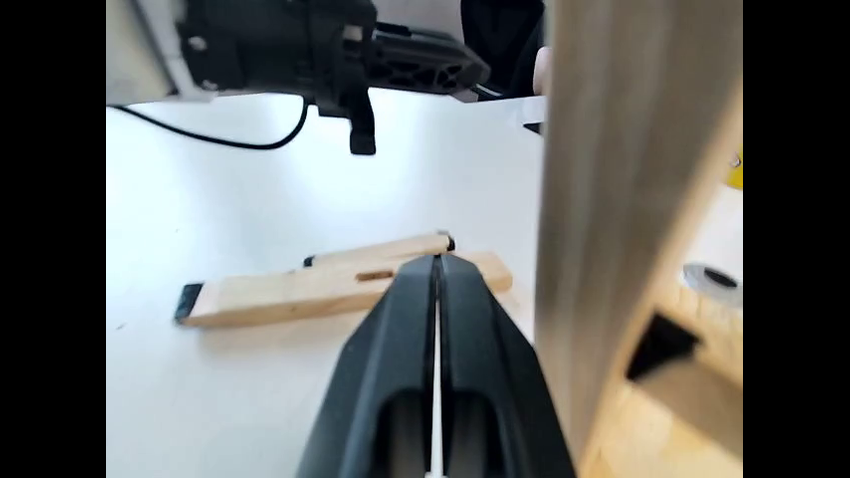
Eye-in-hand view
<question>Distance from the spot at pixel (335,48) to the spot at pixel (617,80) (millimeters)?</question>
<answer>141</answer>
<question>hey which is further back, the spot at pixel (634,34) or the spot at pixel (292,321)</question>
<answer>spot at pixel (292,321)</answer>
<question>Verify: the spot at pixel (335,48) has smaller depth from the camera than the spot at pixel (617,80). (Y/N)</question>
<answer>N</answer>
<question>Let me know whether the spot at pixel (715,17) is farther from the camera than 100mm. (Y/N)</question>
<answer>N</answer>
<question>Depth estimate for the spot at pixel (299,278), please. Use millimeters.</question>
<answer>227</answer>
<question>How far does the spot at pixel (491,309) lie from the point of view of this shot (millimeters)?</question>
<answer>71</answer>
